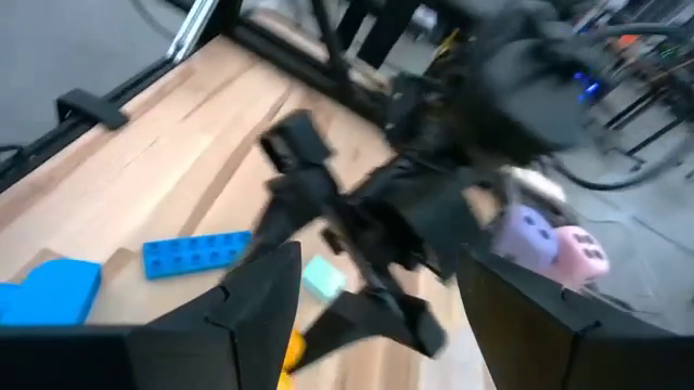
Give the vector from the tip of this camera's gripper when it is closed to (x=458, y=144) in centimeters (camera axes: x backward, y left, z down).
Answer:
(-9.7, -5.4, -4.9)

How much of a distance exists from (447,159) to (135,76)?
0.402m

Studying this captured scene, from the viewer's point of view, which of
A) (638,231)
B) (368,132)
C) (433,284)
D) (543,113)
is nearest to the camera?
(543,113)

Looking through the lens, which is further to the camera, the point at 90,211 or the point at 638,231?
the point at 638,231

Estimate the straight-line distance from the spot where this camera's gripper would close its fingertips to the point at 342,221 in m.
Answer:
0.110

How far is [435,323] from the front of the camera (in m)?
0.229

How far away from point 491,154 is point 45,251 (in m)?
0.333

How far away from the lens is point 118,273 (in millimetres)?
289

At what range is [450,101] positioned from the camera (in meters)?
0.202

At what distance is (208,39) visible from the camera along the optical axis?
531 millimetres

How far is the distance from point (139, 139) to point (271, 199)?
0.772 ft

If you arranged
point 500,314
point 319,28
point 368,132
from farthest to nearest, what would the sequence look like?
point 368,132 > point 319,28 > point 500,314

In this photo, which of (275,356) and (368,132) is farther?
(368,132)

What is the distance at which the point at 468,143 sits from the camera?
201mm

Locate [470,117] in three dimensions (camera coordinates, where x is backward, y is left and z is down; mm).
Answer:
(-193, -68, -44)

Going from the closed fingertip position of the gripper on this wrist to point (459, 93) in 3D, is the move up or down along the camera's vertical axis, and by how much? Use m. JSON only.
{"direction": "up", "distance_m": 0.077}

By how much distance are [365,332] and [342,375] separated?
0.138m

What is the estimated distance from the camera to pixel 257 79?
0.534m

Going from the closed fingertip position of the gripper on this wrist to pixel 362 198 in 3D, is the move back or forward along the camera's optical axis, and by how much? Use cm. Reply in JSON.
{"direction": "forward", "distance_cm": 10.4}

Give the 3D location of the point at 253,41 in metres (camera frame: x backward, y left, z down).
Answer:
(-0.561, 0.150, -0.249)

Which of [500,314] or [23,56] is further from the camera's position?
[23,56]

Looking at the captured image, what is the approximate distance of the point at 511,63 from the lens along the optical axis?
0.596 ft

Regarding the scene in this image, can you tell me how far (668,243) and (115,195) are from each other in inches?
177.08

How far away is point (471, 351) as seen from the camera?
0.411 meters

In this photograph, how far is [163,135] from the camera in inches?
15.40

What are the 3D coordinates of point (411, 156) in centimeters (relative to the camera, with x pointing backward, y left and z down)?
(-22.3, -4.1, -2.6)

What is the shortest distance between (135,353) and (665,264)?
13.518 ft
